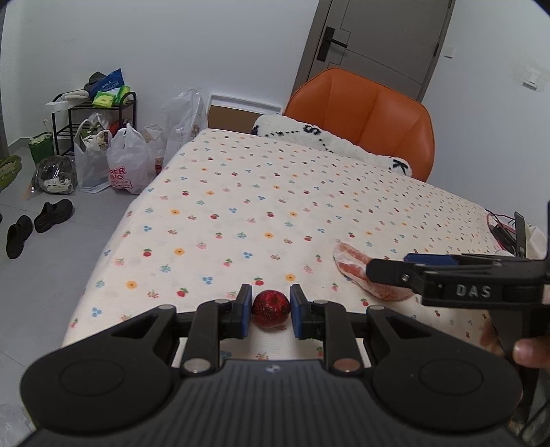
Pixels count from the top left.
farther target (the spot at pixel (344, 181), the spot at pixel (331, 65)) ... The spot at pixel (331, 65).
depth at the spot at pixel (119, 111) ... 1198 millimetres.
the spot at pixel (185, 250) or the spot at pixel (112, 190) nearer camera ... The spot at pixel (185, 250).
viewer distance to the spot at pixel (74, 185) ... 1182 millimetres.
